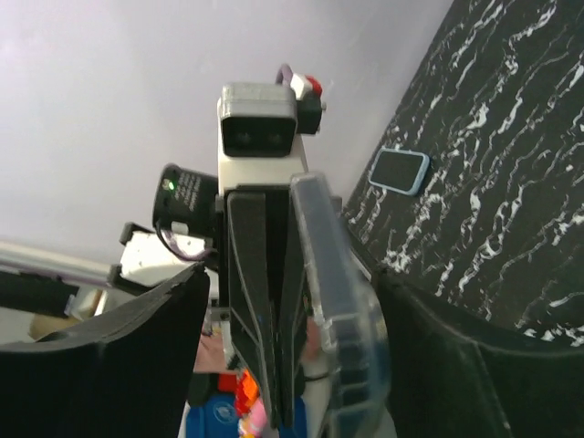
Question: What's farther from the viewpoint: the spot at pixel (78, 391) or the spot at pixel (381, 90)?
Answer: The spot at pixel (381, 90).

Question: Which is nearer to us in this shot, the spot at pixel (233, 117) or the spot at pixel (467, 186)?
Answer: The spot at pixel (233, 117).

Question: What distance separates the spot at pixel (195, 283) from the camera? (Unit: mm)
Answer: ~135 millimetres.

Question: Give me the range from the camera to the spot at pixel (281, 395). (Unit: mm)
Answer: ~177 millimetres.

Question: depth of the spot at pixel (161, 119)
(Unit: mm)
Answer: ~705 millimetres.

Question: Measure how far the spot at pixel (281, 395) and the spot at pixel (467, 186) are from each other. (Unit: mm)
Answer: ~463 millimetres.

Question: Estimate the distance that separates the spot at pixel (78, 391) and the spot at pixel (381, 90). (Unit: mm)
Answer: ~828 millimetres.

